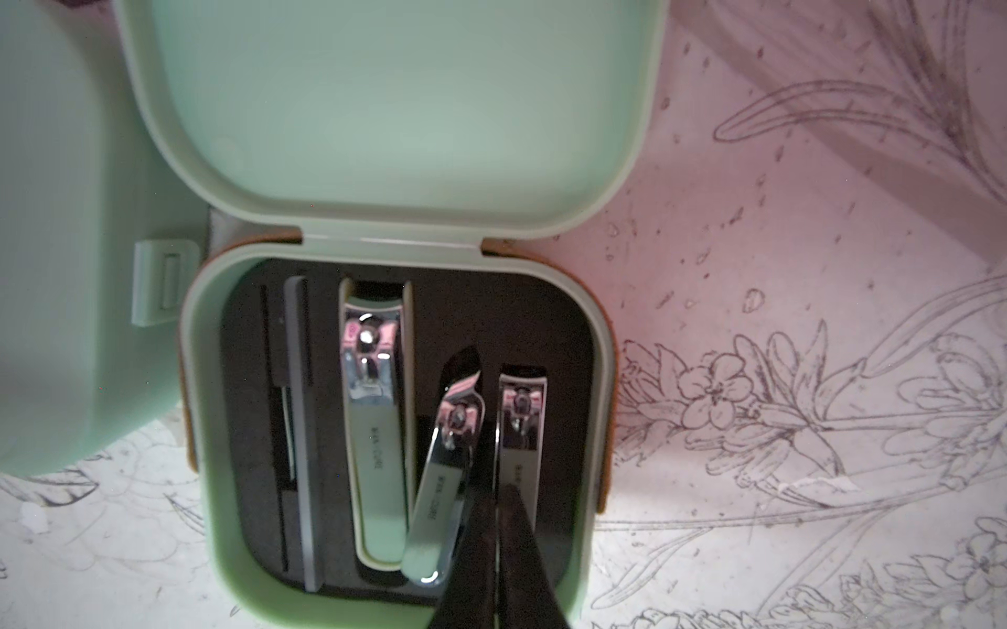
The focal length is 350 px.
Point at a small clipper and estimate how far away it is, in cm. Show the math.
Pixel: (522, 389)
Edges: (500, 446), (541, 449)
Size in pixels = √((541 - 500)² + (449 - 446)²) = 41 px
Physical size ≈ 1.1 cm
Distance from the camera = focal length · physical size / size in pixels = 350 · 1.1 / 41 = 9.4 cm
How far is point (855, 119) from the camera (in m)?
0.089
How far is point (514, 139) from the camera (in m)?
0.081
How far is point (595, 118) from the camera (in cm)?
8.1
